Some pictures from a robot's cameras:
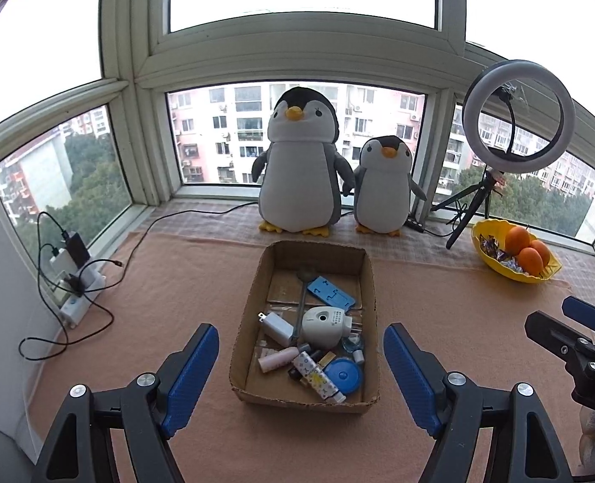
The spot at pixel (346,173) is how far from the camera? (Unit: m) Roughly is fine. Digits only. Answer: 0.51
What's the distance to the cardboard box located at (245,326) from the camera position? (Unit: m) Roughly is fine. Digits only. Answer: 0.32
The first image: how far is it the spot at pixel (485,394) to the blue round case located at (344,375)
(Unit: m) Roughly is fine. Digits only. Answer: 0.26
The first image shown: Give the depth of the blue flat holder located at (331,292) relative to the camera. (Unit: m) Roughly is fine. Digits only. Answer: 0.41
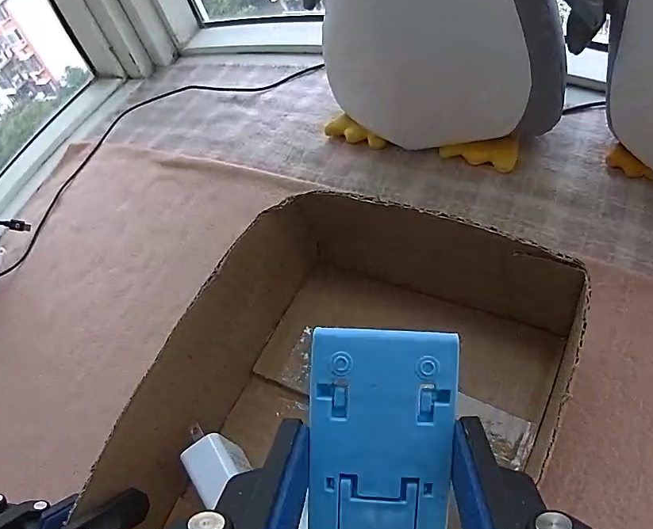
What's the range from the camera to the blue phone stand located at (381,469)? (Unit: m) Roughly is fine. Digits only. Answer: 0.11
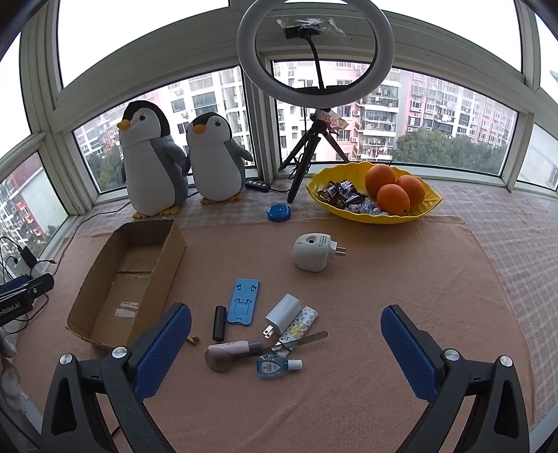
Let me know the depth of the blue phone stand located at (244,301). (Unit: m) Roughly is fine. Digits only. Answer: 0.32
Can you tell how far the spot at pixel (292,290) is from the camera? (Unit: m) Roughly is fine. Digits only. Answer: 0.33
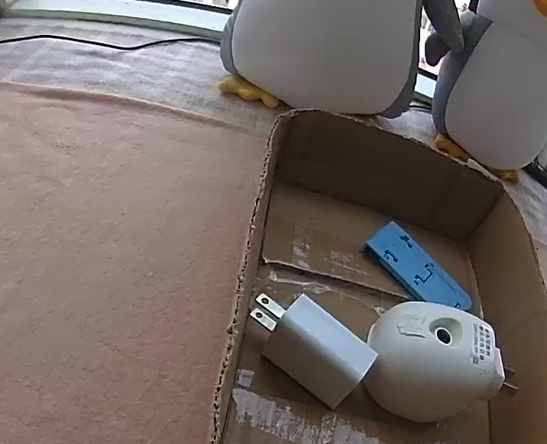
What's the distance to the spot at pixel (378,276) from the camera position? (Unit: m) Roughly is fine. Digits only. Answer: 0.29
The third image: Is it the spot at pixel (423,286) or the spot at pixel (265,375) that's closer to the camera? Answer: spot at pixel (265,375)
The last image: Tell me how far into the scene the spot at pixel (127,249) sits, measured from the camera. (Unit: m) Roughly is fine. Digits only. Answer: 0.26
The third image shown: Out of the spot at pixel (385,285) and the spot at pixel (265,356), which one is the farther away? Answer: spot at pixel (385,285)
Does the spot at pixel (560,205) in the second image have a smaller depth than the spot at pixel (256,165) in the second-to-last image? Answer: yes
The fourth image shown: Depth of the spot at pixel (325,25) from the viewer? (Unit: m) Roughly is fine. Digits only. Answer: 0.37
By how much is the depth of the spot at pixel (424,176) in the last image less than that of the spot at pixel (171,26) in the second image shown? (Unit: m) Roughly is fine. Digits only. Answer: 0.23
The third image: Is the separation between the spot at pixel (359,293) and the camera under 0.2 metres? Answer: no
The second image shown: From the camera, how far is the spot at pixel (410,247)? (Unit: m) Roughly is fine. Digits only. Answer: 0.24
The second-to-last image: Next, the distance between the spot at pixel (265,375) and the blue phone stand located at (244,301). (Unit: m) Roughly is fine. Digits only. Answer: 0.12
